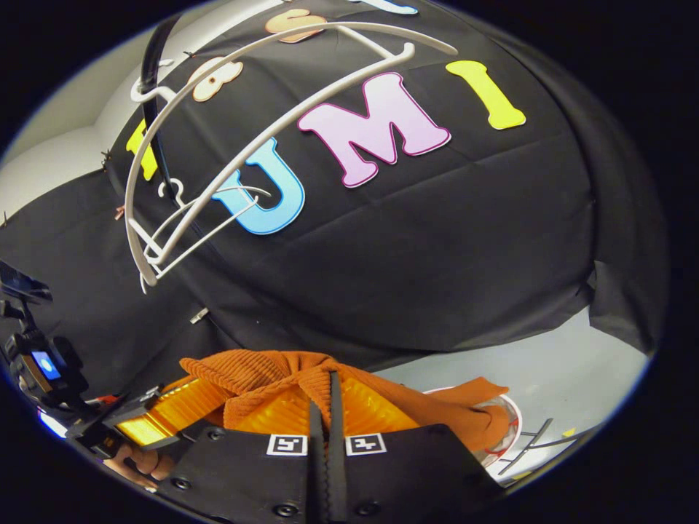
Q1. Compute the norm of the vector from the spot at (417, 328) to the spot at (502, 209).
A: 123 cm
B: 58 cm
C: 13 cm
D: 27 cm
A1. B: 58 cm

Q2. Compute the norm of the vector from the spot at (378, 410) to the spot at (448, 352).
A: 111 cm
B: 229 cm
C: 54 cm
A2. A: 111 cm

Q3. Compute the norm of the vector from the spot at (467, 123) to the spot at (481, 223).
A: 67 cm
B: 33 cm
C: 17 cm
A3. B: 33 cm

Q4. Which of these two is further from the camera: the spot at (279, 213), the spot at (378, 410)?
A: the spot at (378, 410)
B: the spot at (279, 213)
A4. B: the spot at (279, 213)

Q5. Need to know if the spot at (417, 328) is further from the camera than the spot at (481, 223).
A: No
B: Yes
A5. B: Yes

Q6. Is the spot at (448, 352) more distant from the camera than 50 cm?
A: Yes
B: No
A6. A: Yes

